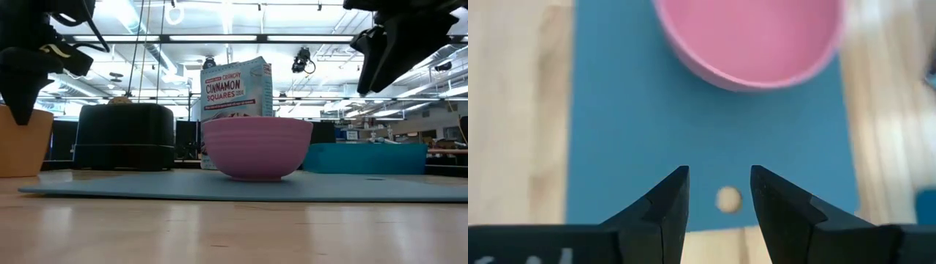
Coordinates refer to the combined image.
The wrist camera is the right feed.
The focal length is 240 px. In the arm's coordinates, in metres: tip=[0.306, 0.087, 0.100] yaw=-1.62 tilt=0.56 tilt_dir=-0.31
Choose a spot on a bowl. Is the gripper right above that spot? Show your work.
Bowl: at (749, 37)
Where the gripper would land: (691, 175)
Error right in the image ≈ 0.053 m
Error up in the image ≈ 0.135 m
Image right, in the arm's axes = (cos(yaw), sin(yaw)) = (cos(-1.62), sin(-1.62)) = (-0.049, -0.999)
Image up, in the arm's axes = (-sin(yaw), cos(yaw)) = (0.999, -0.049)
Move = error right × image right + error up × image up = 0.053 × (-0.049, -0.999) + 0.135 × (0.999, -0.049) = (0.132, -0.060) m
Goal = tip + move = (0.306, 0.087) + (0.132, -0.060) = (0.438, 0.027) m
Length of the move = √(0.132² + (-0.060)²) = 0.145 m
Lined up (within 0.02 m)? 0.145 ≥ 0.02, so no
